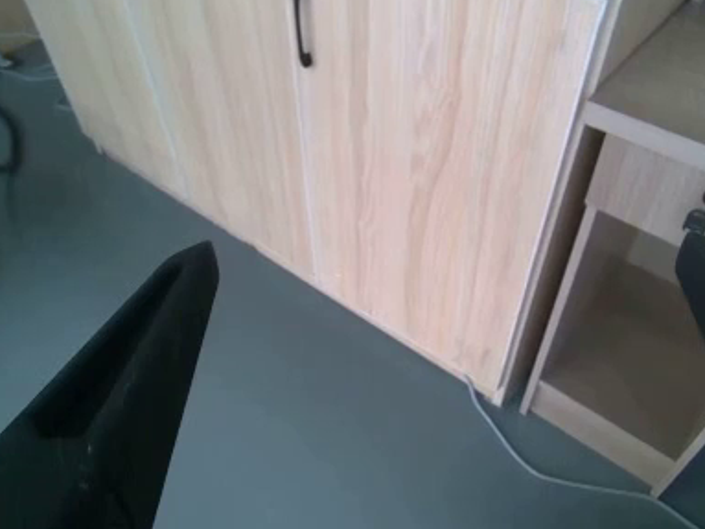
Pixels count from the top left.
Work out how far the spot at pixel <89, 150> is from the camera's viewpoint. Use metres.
1.565 m
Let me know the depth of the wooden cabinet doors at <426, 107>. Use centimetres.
74.7 cm
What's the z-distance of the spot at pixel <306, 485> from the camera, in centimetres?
99.8 cm
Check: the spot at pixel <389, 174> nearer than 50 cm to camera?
no
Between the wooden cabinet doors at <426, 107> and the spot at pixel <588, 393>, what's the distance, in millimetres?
540 mm
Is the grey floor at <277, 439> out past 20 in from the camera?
yes
